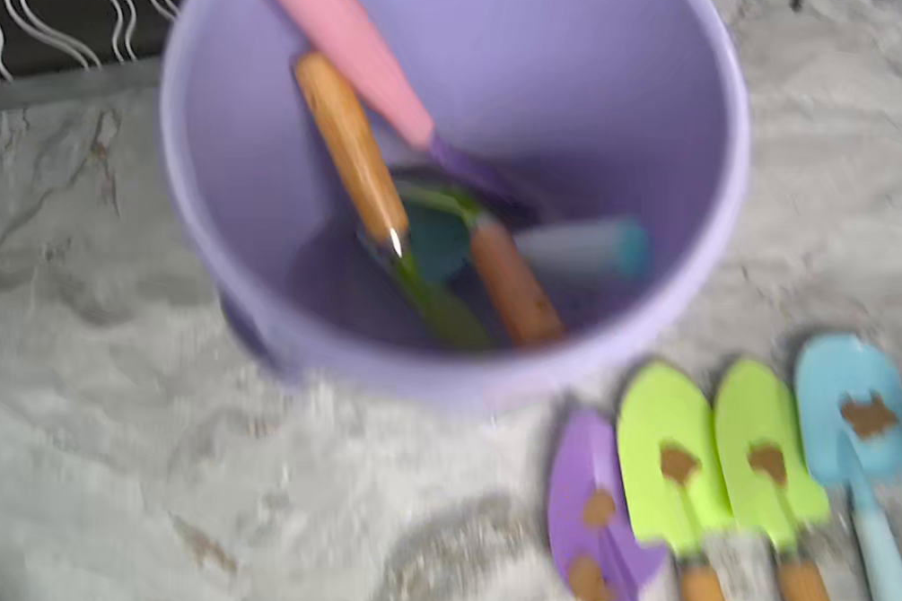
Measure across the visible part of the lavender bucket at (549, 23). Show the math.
True size ≈ 20.3 cm
Opposite edges: (178, 210), (734, 52)
Apparent size = sqrt((734 - 178)^2 + (210 - 52)^2) = 578 px
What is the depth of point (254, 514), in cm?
33.7
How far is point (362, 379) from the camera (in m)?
0.186
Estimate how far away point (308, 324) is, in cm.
18.9
